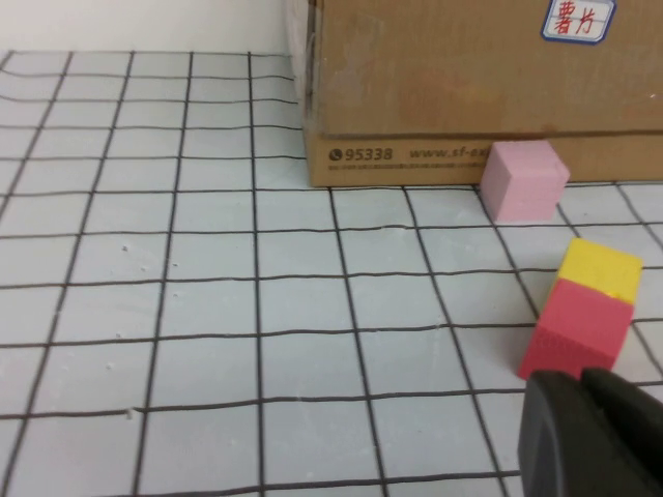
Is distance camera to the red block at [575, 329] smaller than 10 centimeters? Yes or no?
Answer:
no
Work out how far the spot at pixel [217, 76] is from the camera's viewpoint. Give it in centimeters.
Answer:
52.1 centimeters
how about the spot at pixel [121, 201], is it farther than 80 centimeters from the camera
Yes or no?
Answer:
no
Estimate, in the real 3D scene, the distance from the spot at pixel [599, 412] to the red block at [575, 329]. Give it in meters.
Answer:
0.198 meters
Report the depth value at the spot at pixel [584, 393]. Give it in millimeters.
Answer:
99 millimeters
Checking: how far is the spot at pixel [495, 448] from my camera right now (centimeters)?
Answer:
27.1 centimeters
